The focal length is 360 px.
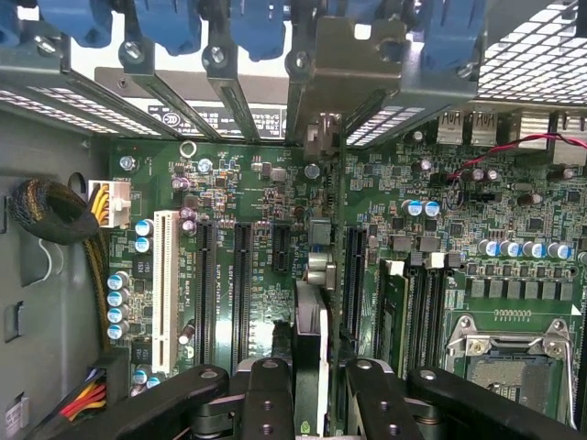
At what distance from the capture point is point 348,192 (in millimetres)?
200

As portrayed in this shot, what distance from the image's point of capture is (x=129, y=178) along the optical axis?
195mm

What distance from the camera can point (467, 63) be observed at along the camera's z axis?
0.283ft

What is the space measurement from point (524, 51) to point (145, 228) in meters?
0.18

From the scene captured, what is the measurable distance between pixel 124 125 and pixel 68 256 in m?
0.07

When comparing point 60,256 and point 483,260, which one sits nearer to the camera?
point 60,256

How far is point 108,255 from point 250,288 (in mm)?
80

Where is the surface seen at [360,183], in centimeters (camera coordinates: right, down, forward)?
(3.8, -2.2, 20.0)

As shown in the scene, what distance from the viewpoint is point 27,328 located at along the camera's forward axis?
14.8cm

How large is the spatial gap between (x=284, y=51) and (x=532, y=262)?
0.20 metres

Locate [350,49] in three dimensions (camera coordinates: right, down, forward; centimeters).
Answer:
(1.4, -4.2, 8.7)

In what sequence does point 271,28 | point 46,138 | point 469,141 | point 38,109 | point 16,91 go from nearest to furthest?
point 271,28
point 16,91
point 38,109
point 46,138
point 469,141

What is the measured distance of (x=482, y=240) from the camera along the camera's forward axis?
0.668 ft

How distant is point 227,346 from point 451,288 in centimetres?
13.1

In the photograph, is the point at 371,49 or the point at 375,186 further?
the point at 375,186

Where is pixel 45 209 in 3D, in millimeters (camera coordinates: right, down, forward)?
(-94, -6, 136)

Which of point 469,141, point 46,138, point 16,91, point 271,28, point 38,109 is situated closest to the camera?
point 271,28

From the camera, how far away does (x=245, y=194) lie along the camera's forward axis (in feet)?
0.65

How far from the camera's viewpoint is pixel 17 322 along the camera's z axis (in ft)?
0.47

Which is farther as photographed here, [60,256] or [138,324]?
[138,324]

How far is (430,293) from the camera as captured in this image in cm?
20.1

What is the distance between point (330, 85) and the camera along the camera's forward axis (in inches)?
3.70

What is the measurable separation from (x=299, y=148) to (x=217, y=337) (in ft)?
0.38
